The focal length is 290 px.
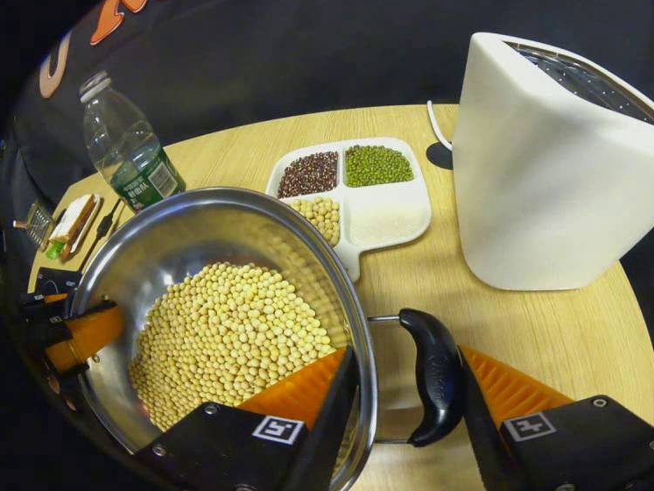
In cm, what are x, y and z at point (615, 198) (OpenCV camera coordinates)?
(12.7, -2.3, 7.4)

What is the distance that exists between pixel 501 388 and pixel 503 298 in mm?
110

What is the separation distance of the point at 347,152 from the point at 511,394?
0.276 metres

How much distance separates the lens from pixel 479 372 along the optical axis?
0.099 meters

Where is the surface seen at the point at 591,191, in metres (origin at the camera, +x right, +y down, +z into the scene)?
(0.111, -0.026, 0.078)

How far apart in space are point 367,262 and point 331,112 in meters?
0.284

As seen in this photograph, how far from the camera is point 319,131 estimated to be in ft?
1.127

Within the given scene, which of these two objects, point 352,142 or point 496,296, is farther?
point 352,142

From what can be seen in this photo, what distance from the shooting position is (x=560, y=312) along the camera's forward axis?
14.8 centimetres

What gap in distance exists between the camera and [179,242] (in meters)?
0.223

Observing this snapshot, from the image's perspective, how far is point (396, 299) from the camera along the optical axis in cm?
19.2

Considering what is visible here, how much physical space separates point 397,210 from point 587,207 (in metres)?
0.153

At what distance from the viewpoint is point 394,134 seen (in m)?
0.314

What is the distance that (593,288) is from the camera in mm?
148

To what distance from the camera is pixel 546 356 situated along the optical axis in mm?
135

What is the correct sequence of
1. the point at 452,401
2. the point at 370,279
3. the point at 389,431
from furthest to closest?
the point at 370,279, the point at 389,431, the point at 452,401

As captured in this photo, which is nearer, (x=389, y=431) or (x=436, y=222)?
(x=389, y=431)

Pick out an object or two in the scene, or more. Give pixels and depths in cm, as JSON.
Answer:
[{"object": "white toaster", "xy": [565, 171], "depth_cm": 7.8}]
